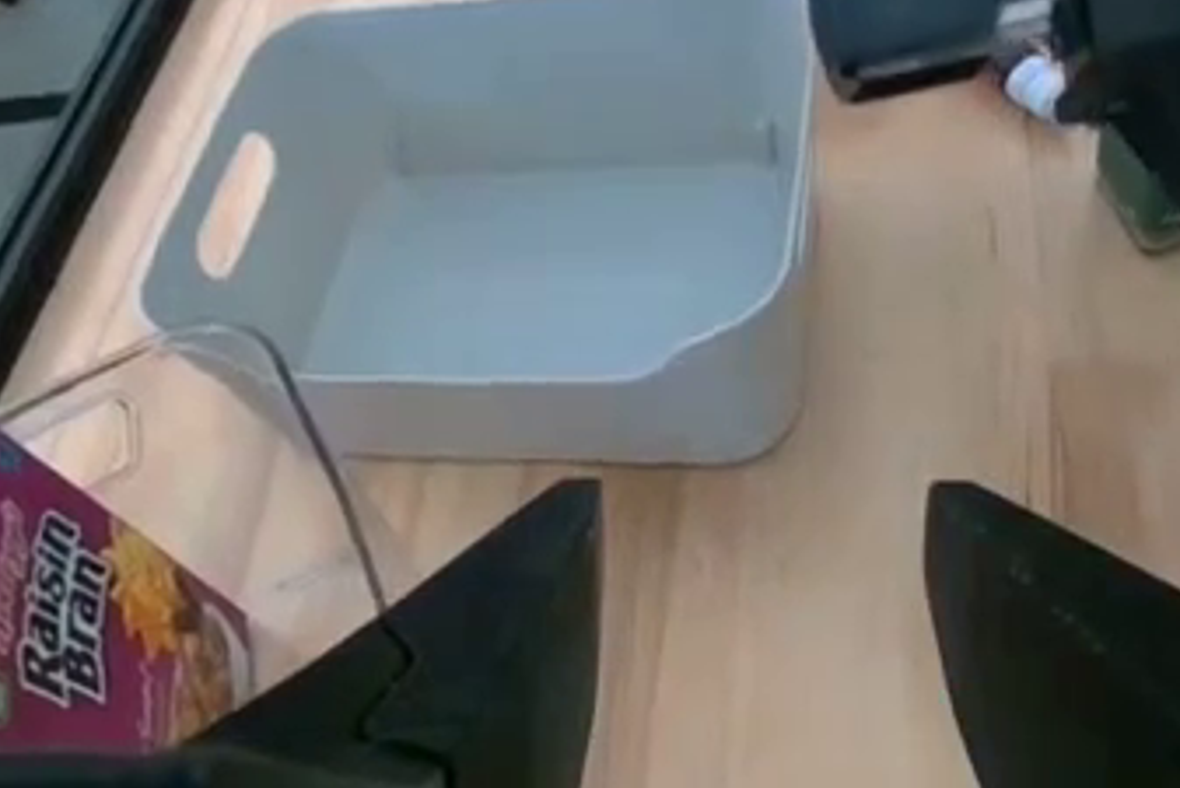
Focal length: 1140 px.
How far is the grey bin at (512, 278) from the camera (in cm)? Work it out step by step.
Actual size ≈ 15.3 cm
Edges: (479, 1), (479, 457)
Size in pixels = 457 − 1 = 456 px
Depth = focal length × actual size / size in pixels = 1140 × 15.3 / 456 = 38.2 cm
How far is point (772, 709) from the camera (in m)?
0.306
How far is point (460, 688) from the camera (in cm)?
6.7
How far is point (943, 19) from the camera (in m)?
0.173
